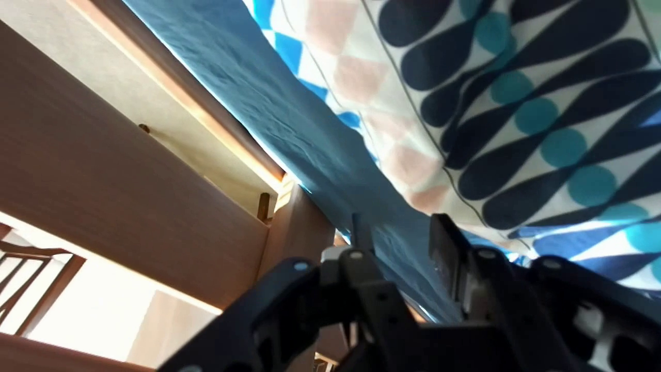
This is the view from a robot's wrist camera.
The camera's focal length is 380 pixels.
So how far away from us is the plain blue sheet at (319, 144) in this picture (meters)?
Somewhere near 0.460 meters.

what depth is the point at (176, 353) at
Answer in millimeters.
It's roughly 85 millimeters from the lens.

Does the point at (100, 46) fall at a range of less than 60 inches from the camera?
Yes.

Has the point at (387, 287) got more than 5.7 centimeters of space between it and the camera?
Yes.

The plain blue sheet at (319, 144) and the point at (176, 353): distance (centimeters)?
The distance is about 38.6 centimeters.

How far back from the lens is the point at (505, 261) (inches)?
Maybe 4.9 inches.

